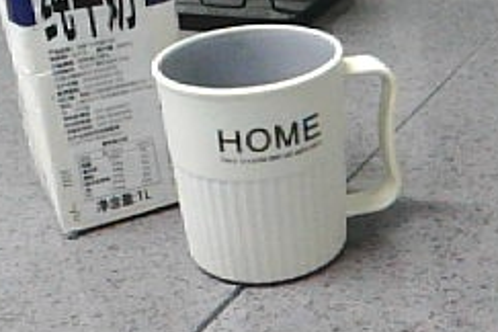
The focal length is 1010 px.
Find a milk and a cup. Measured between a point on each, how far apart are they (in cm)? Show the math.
Milk: at (74, 7), depth ≈ 45.2 cm
Cup: at (265, 158), depth ≈ 42.0 cm
Offset in the image plane ≈ 11.2 cm
Depth offset = 45.2 - 42.0 = 3.2 cm
Straight-line distance = sqrt(offset in the image plane^2 + depth offset^2) = sqrt(11.2^2 + 3.2^2) = 11.6 cm
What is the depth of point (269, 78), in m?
0.462
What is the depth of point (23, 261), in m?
0.495
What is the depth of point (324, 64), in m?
0.444
